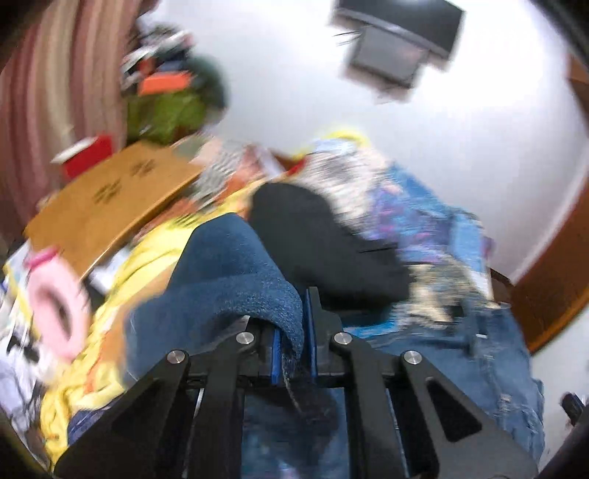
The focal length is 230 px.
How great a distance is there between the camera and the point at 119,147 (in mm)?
1032

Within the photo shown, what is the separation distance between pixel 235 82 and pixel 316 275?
142.8cm

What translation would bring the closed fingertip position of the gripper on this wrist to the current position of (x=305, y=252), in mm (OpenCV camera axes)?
(14, -16, 161)

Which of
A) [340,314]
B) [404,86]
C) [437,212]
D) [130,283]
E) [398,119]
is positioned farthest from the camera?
[398,119]

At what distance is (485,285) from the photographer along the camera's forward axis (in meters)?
0.54

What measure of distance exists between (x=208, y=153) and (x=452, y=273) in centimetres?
86.0

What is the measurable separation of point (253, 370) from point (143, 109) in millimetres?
1414

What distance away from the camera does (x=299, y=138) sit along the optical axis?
133.7cm

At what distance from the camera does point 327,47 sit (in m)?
0.93

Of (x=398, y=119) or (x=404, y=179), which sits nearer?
(x=404, y=179)

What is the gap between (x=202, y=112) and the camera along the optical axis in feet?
4.13

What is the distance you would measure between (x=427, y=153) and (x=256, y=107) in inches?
44.06

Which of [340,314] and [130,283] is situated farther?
[340,314]

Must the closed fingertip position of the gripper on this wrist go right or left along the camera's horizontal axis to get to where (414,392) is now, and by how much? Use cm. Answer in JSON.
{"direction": "right", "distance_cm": 3.5}

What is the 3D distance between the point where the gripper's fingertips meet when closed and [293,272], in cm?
13.6

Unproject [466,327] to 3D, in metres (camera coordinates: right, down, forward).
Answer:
(0.263, 0.137, 0.253)

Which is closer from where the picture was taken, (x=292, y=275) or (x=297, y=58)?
(x=292, y=275)

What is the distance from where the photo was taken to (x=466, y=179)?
3.829 ft

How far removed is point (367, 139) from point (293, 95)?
523 millimetres

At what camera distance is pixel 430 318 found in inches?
12.53

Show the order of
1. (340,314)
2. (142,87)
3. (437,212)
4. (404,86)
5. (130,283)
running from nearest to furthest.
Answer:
(130,283)
(340,314)
(437,212)
(142,87)
(404,86)

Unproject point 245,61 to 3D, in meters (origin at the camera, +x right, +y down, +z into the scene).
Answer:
(-0.306, -1.094, 1.062)

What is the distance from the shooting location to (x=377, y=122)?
1.16m

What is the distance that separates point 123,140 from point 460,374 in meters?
1.78

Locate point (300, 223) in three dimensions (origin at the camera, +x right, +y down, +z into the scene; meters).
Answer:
(0.008, -0.022, 0.337)

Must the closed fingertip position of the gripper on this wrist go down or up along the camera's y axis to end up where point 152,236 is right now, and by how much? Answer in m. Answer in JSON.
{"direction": "up", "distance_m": 0.037}

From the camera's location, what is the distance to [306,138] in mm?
1327
